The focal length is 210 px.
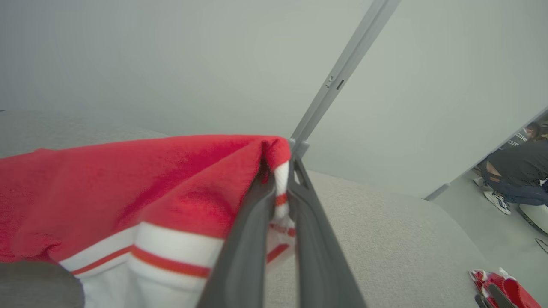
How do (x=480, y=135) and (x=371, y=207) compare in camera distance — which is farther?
(x=480, y=135)

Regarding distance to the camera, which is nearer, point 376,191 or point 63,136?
point 63,136

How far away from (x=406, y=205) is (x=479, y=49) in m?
0.572

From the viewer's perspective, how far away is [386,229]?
41.0 cm

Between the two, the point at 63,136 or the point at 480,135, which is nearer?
the point at 63,136

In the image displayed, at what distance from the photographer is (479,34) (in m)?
0.600

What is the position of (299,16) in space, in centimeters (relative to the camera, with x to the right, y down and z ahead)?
(6.4, -32.3, 51.4)

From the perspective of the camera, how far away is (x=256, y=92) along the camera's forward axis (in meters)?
0.631

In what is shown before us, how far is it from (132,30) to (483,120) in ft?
4.228

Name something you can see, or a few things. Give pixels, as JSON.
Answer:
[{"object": "person", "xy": [518, 175]}, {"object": "red cloth", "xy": [129, 180]}]

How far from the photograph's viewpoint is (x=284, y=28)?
52.7 centimetres

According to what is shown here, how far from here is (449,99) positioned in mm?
752

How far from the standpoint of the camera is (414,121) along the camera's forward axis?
2.629 feet

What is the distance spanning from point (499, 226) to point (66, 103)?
9.256 ft

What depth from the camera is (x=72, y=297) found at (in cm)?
17.2

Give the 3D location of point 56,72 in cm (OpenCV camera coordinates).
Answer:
(-56.4, -19.2, 51.2)

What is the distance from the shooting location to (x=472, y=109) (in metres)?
0.800

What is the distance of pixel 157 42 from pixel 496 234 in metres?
2.462
